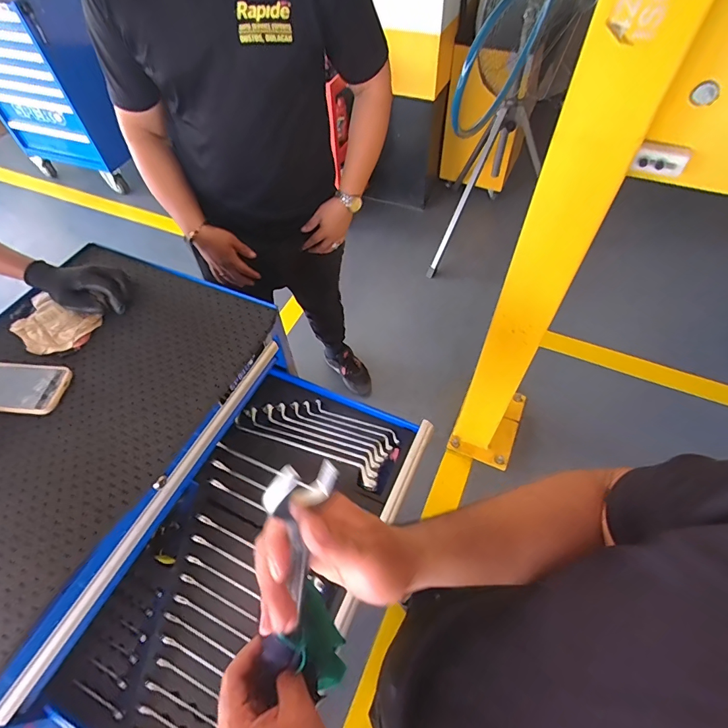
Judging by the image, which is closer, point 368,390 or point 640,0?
point 640,0

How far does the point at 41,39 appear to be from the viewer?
6.527 ft

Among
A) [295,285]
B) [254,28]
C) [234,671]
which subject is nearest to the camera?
[234,671]

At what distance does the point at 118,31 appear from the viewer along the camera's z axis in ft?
2.453

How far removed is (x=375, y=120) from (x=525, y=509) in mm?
888

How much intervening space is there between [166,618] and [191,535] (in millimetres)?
117

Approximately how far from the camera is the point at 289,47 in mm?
770

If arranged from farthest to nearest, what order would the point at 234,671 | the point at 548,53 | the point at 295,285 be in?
the point at 548,53
the point at 295,285
the point at 234,671

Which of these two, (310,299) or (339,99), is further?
(339,99)

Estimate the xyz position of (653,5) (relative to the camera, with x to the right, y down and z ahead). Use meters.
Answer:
(0.350, -0.434, 0.512)

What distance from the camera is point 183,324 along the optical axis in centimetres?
74.7

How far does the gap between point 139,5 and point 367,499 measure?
0.919 m

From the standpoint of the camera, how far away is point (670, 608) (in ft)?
0.717

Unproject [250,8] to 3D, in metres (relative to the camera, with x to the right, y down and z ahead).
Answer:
(-0.191, -0.601, 0.716)

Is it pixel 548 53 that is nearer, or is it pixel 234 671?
pixel 234 671

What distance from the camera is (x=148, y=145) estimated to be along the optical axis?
909mm

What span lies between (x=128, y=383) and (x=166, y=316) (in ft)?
0.466

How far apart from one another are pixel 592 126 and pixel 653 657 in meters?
0.639

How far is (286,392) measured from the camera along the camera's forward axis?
84.3 cm

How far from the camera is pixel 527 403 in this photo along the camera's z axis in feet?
5.619

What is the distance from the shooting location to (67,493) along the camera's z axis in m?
0.565

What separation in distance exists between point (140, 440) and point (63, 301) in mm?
324

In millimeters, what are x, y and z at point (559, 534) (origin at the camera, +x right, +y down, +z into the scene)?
(170, 149, 369)
